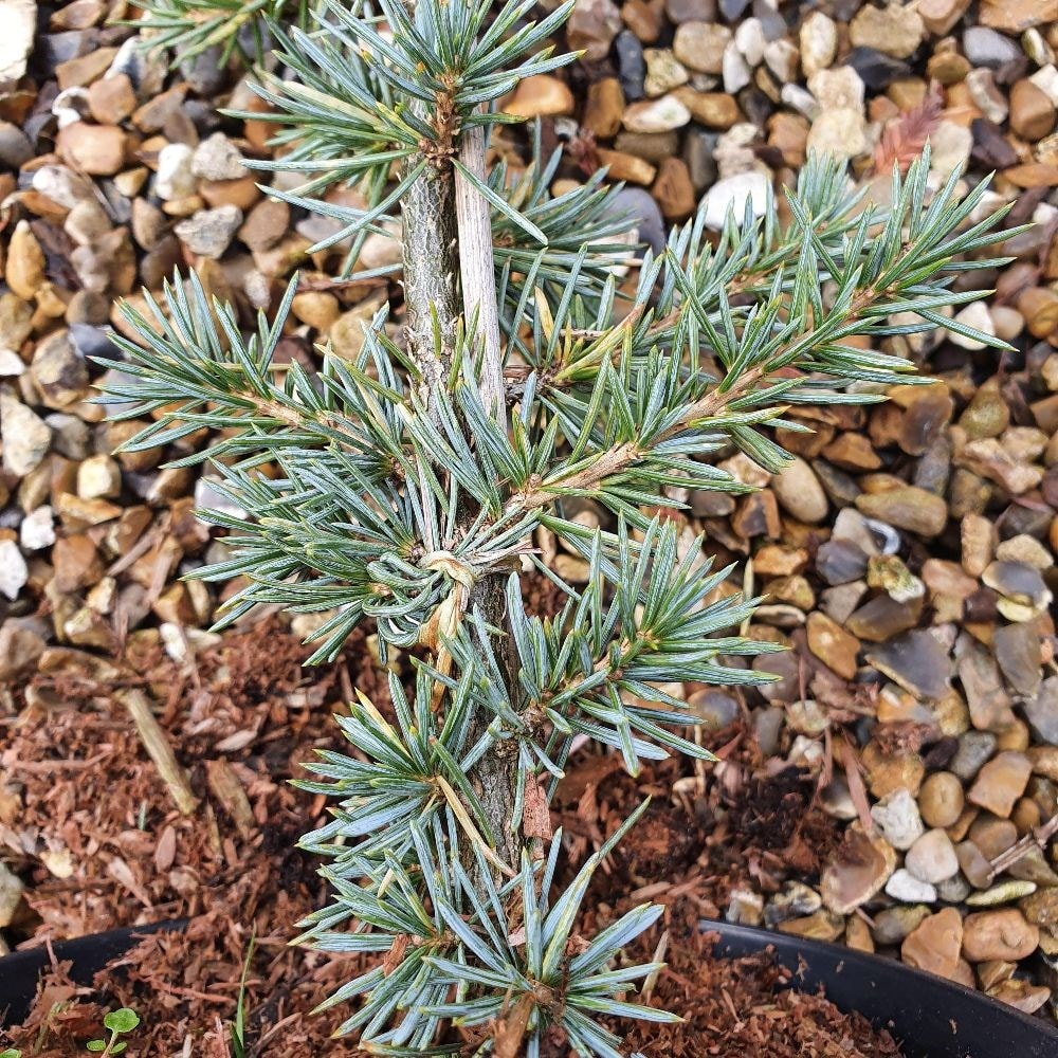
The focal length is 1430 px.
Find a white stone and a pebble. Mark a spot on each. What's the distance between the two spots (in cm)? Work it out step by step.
White stone: at (656, 115), depth ≈ 44.2 cm
Pebble: at (907, 509), depth ≈ 42.4 cm
Gap in the image plane ≈ 14.2 cm
Depth gap = 44.2 - 42.4 = 1.8 cm
Total distance = √(gap in the image plane² + depth gap²) = √(14.2² + 1.8²) = 14.3 cm
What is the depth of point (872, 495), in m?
0.43
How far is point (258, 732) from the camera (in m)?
0.41
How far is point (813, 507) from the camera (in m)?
0.43
